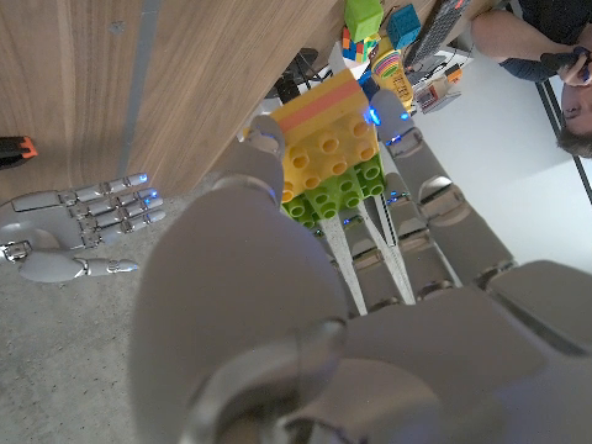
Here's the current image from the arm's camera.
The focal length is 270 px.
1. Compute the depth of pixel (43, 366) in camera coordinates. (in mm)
approximately 679 mm
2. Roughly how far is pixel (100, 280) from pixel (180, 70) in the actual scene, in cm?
approximately 62.5 cm
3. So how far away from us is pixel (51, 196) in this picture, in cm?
approximately 44.6 cm
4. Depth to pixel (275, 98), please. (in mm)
approximately 673 mm
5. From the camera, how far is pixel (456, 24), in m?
approximately 0.847 m
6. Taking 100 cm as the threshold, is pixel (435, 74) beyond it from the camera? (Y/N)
Y
